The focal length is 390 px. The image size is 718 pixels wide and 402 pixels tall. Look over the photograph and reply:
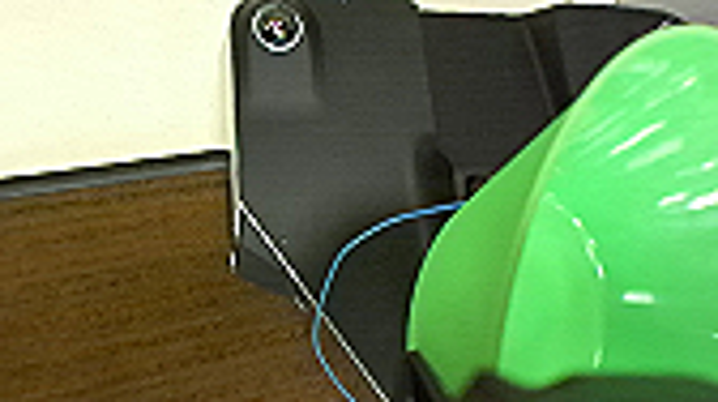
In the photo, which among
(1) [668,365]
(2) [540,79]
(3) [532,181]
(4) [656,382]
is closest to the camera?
(4) [656,382]

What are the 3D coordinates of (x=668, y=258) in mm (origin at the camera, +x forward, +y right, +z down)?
(173, 139, 26)

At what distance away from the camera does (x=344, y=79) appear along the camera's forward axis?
0.43 m

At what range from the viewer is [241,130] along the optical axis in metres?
0.40

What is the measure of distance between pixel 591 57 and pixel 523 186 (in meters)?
0.49

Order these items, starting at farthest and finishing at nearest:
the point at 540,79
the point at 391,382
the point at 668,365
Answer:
1. the point at 540,79
2. the point at 391,382
3. the point at 668,365

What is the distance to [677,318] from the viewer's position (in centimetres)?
17.2

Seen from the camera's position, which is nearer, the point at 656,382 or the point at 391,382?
the point at 656,382

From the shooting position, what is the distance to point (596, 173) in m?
0.17

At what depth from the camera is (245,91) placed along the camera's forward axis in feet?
1.35

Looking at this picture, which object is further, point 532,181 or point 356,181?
point 356,181

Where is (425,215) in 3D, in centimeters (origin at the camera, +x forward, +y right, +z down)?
(40.8, 7.0, 1.6)

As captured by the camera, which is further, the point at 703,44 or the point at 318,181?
the point at 318,181

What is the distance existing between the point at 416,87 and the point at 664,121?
302 millimetres

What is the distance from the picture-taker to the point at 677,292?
0.567 ft

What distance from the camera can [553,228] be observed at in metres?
0.18

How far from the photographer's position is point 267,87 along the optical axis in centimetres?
41.6

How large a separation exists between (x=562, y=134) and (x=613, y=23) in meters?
0.54

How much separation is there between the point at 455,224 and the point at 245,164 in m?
0.28

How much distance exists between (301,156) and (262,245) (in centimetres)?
10.1

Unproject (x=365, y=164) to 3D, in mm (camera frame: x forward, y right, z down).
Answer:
(416, 7, -39)

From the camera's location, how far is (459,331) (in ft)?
0.43

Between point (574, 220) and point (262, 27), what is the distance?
0.36 m
